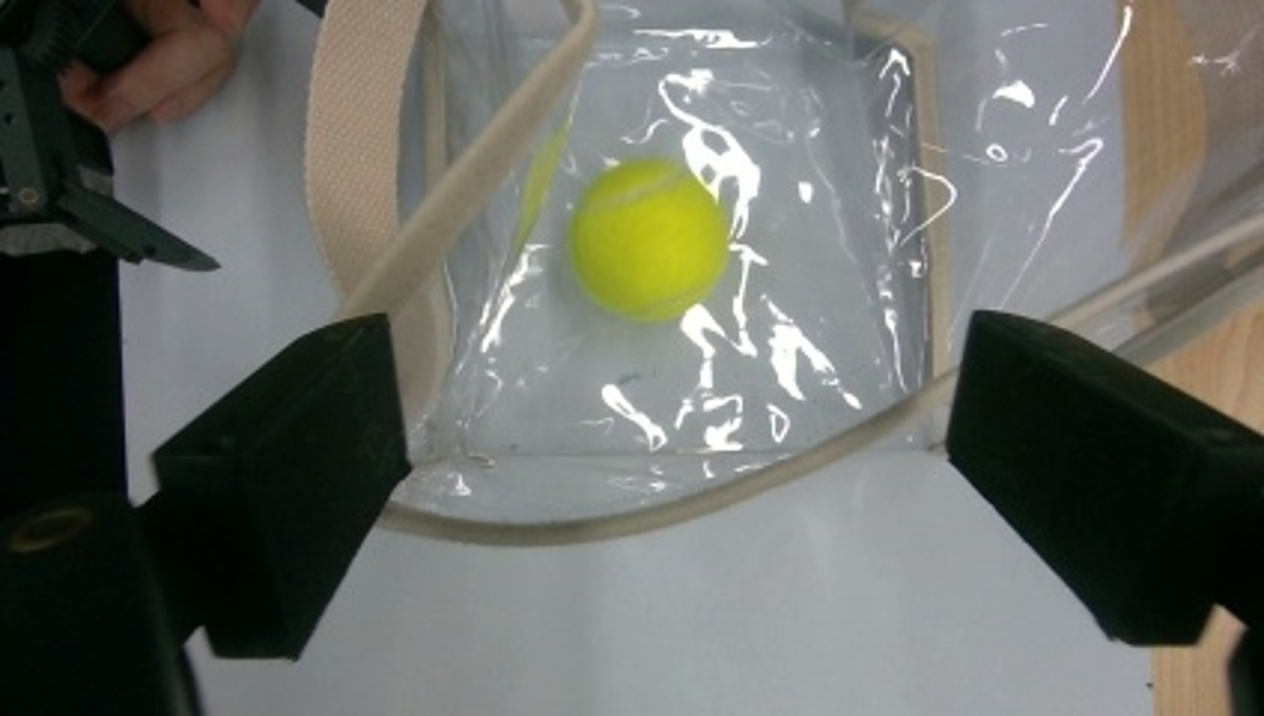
What does the ball at column 651, row 222 measure across?
Answer: About 2.8 inches.
What's the distance from my viewpoint to the ball at column 651, row 222?
Answer: About 11.1 inches.
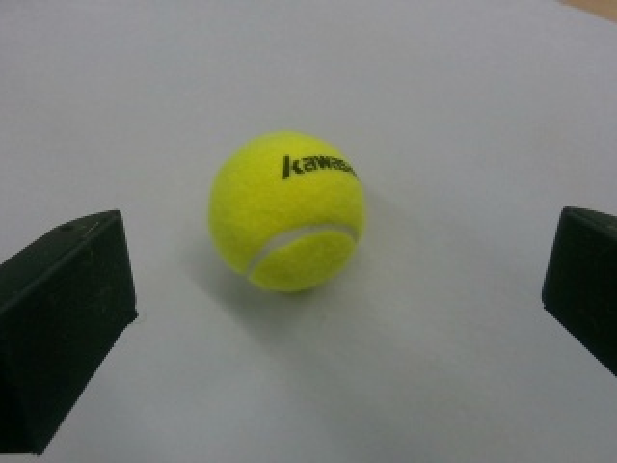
What's the distance from my viewpoint to the ball at column 286, row 199?
Answer: About 5.9 inches.
